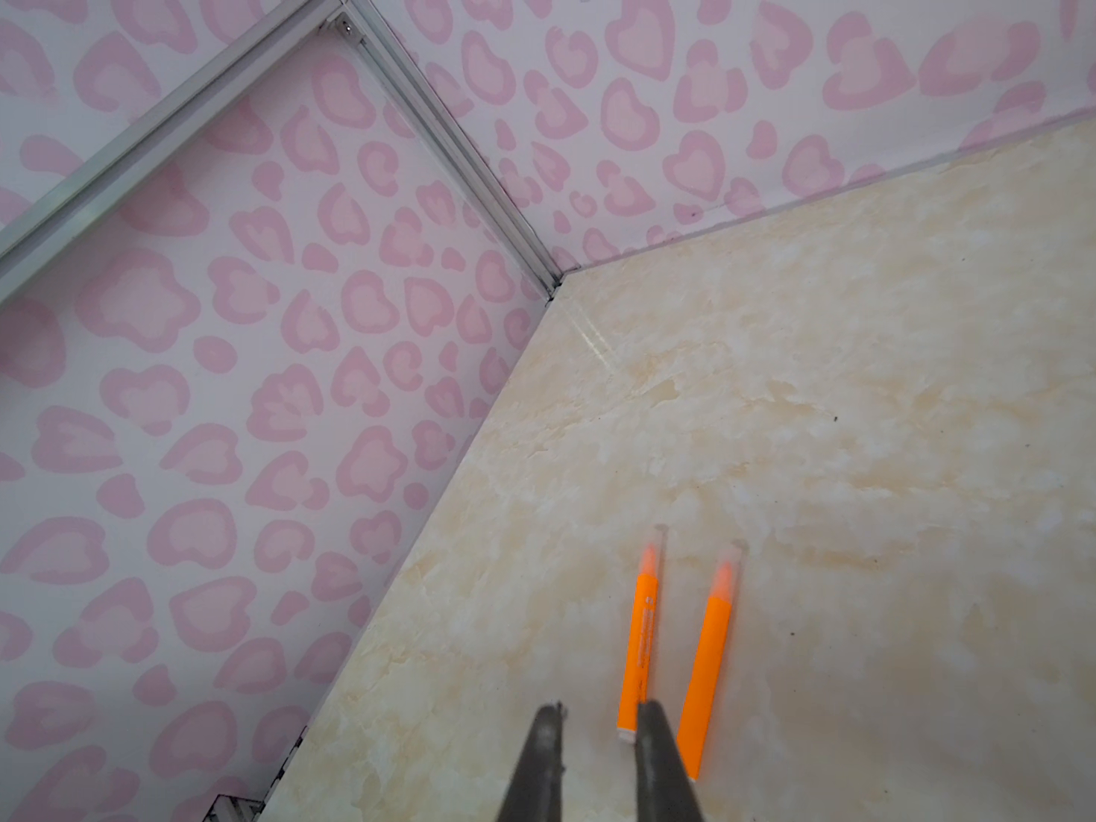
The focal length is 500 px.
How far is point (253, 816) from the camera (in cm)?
51.4
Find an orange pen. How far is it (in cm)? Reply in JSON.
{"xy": [643, 604], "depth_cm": 34.2}
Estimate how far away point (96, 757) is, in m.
0.46
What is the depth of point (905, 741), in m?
0.23
